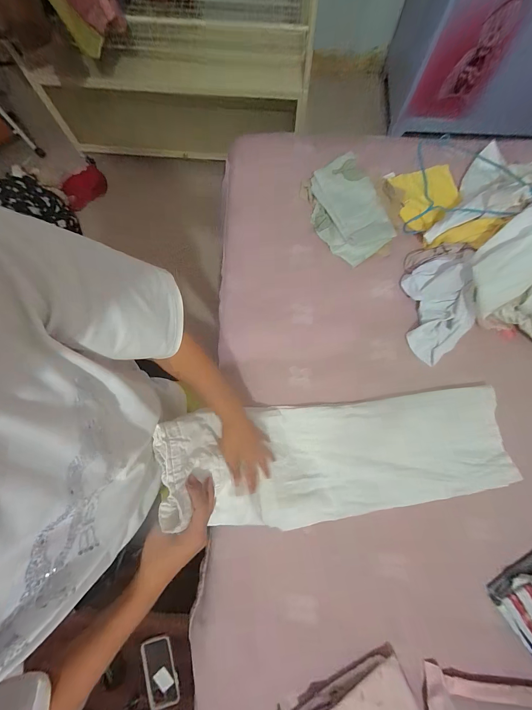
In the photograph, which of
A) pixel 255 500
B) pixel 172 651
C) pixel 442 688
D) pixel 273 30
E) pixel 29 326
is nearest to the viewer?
pixel 29 326

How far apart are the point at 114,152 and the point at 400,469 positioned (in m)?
1.98

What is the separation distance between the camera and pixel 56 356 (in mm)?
225

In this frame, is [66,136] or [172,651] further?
[66,136]

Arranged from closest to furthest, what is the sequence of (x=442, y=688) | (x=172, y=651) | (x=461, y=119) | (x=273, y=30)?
(x=442, y=688)
(x=172, y=651)
(x=273, y=30)
(x=461, y=119)

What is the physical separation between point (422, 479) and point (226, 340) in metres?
0.64

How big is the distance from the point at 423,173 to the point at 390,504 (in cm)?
91.1

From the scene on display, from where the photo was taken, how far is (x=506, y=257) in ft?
2.05

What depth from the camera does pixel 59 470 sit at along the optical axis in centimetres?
21.8

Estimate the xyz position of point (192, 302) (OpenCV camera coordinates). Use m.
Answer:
(-0.375, -0.271, 1.449)

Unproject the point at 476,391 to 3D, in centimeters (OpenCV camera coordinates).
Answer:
(56.0, 9.6, 74.7)

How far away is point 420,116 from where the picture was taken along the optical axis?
4.658 feet

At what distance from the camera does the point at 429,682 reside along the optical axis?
2.062 feet

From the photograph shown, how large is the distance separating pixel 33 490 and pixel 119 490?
5.67 inches

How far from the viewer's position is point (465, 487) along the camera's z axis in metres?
0.71

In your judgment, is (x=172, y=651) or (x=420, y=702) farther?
(x=172, y=651)

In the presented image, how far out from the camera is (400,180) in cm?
81.0

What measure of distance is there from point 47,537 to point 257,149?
1040 mm

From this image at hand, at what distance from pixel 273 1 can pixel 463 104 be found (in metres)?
0.94

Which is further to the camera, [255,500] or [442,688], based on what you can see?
[442,688]

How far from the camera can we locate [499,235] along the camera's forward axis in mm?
646

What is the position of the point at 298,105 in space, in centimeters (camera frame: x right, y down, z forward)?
(14.1, -107.6, 120.8)

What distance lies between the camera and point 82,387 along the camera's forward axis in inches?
10.11
